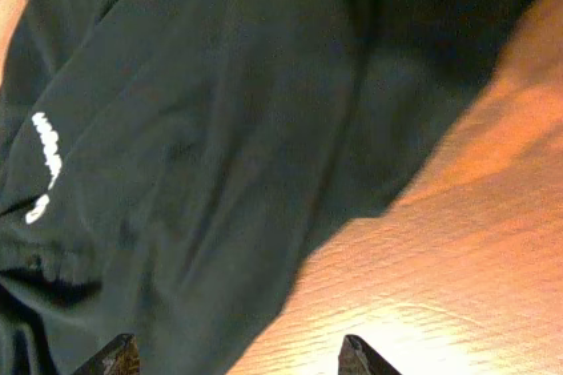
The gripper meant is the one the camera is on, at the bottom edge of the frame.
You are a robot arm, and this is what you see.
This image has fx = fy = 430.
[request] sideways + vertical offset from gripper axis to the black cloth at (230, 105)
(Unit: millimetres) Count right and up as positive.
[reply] (-6, 21)
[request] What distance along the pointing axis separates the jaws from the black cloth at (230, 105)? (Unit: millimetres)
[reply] 191
